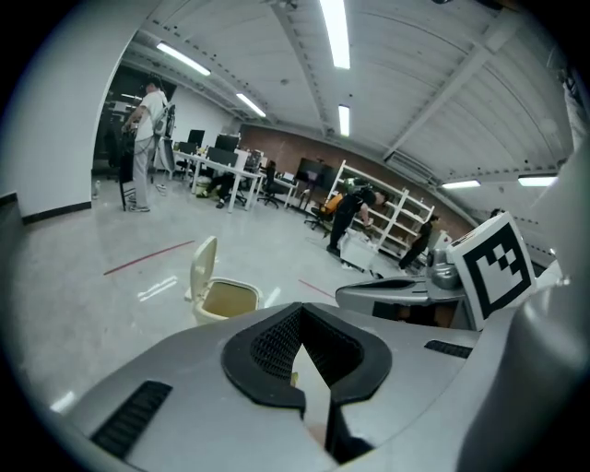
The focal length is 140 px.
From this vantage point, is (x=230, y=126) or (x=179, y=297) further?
(x=230, y=126)

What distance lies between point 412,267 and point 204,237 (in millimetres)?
4836

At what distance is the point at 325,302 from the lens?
1197mm

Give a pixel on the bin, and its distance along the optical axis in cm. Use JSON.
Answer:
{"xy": [227, 301], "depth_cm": 47.7}

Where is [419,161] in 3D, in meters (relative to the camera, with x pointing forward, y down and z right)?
(2.759, -1.976, 3.263)

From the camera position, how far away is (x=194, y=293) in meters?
0.354

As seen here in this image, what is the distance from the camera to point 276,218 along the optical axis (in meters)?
2.935

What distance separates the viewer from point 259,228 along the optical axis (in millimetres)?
2163

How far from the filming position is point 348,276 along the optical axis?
183.2 centimetres

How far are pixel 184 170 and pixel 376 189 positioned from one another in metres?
5.789

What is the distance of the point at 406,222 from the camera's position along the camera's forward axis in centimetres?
371.3

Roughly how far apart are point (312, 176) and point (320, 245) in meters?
2.314

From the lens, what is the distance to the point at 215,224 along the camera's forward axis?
67.37 inches

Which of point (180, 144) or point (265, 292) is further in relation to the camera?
point (180, 144)

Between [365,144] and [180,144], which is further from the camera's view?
[365,144]

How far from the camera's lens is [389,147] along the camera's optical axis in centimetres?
274.1

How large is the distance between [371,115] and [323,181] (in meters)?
2.038

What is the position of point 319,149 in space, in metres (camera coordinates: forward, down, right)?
(4.032, -2.749, 0.690)
